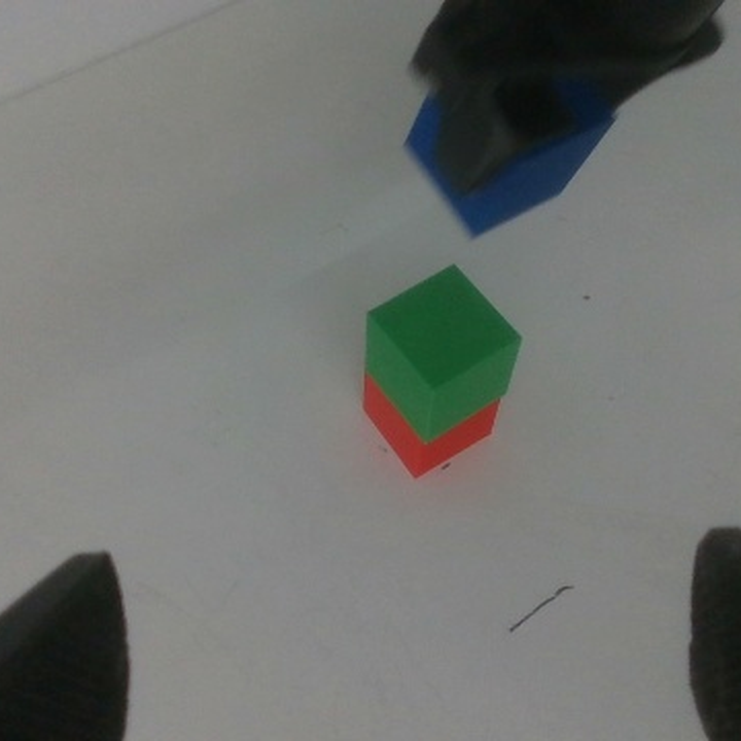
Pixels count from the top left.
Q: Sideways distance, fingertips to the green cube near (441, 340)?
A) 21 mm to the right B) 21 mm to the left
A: A)
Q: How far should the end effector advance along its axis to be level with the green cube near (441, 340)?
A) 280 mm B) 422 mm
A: A)
